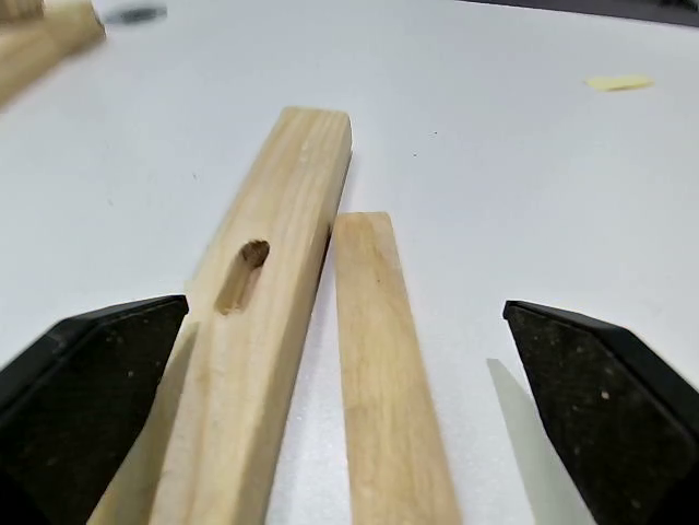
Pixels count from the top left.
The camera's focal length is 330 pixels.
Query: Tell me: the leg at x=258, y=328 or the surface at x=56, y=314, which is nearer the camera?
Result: That would be the leg at x=258, y=328.
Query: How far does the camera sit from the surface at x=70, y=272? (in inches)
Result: Its depth is about 5.3 inches.
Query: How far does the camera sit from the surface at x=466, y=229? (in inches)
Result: I'd say 5.7 inches.
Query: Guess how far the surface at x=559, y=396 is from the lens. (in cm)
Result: Close to 7.5 centimeters.
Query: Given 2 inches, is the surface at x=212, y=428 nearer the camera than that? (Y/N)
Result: N.
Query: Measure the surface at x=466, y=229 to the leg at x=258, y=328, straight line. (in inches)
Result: Roughly 3.9 inches in a straight line.
